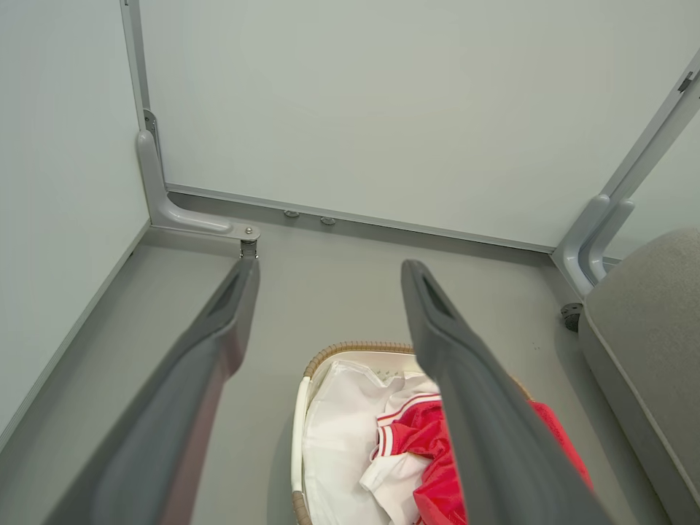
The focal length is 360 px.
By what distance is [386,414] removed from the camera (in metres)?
0.507

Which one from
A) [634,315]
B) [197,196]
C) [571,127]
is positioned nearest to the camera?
[634,315]

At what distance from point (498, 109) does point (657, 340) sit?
0.458m

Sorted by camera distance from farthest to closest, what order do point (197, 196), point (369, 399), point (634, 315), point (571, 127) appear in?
point (197, 196)
point (571, 127)
point (634, 315)
point (369, 399)

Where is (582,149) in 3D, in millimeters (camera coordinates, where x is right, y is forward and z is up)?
(469, 739, 229)

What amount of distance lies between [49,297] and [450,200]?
0.740 meters

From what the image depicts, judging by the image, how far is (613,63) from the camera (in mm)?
632

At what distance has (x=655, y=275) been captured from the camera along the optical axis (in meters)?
0.569

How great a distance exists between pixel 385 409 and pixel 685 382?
1.324 feet

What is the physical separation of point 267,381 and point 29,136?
0.444 meters

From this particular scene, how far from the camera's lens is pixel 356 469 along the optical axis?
0.448 metres

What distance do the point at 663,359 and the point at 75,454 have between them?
2.683 ft

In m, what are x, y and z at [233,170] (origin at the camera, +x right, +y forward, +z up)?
(-0.246, 0.730, 0.197)

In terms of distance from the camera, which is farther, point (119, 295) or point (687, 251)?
point (119, 295)

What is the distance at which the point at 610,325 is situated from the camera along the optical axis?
0.625 m

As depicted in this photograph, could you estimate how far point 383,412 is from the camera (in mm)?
511

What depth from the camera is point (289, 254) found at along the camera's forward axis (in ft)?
2.592

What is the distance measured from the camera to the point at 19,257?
33.6 centimetres

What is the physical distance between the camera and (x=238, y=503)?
43.8 cm

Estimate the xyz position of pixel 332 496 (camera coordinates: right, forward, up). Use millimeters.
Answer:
(-20, 400, -263)

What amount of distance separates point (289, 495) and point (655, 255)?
65.4cm

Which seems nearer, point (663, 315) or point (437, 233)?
point (663, 315)

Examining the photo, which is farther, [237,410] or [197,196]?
[197,196]
